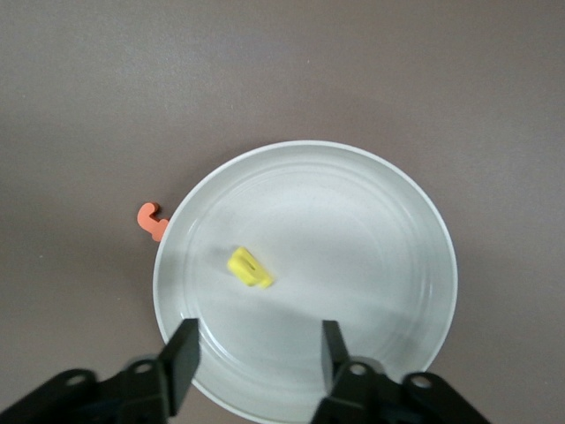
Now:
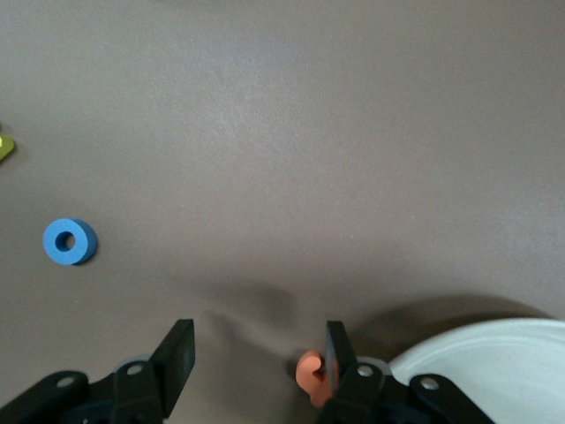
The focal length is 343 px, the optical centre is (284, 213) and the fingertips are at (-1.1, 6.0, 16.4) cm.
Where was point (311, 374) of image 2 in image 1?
[148, 217]
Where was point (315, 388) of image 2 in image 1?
[153, 227]
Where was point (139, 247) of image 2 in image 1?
out of view
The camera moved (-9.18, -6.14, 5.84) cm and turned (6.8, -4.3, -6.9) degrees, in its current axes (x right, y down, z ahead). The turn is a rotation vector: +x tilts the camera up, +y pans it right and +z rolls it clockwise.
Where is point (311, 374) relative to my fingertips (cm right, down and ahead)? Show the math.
Match in image 1: (148, 217)
Lens distortion: small
Without the rotation = (148, 217) rotated by (-6.8, 4.3, 6.9) degrees = (174, 243)
Disparity in x = 174 - 311 = -137 px
Pixels from centre = 174 - 284 = -110 px
Depth = (focal length · move right - pixels from centre · move ahead) / disparity = (343 · (-9.18) - (-110) · 5.84) / (-137) = (-3148.74 - (-642.4)) / (-137) = -2506.34 / (-137) = 18.3 cm
Right of the camera = (x - centre x) · depth / focal length = (311 - 284) · 18.3 / 343 = 1.4 cm
Down from the camera = (y - centre y) · depth / focal length = (374 - 213) · 18.3 / 343 = 8.6 cm
Offset = (right, down, depth) - fingertips = (1.4, 8.6, 18.3) - (-1.1, 6.0, 16.4) = (2.5, 2.6, 1.9) cm
Between the fingers? no
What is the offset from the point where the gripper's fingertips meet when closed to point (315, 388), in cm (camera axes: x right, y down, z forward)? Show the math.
Match in image 1: (153, 227)
Lens distortion: small
Without the rotation = (153, 227) rotated by (-6.8, 4.3, 6.9) degrees = (178, 253)
Disparity in x = 178 - 315 = -137 px
Pixels from centre = 178 - 284 = -106 px
Depth = (focal length · move right - pixels from centre · move ahead) / disparity = (343 · (-9.18) - (-106) · 5.84) / (-137) = (-3148.74 - (-619.04)) / (-137) = -2529.7 / (-137) = 18.5 cm
Right of the camera = (x - centre x) · depth / focal length = (315 - 284) · 18.5 / 343 = 1.7 cm
Down from the camera = (y - centre y) · depth / focal length = (388 - 213) · 18.5 / 343 = 9.4 cm
Offset = (right, down, depth) - fingertips = (1.7, 9.4, 18.5) - (-1.1, 6.0, 16.4) = (2.8, 3.4, 2.1) cm
Between the fingers? no
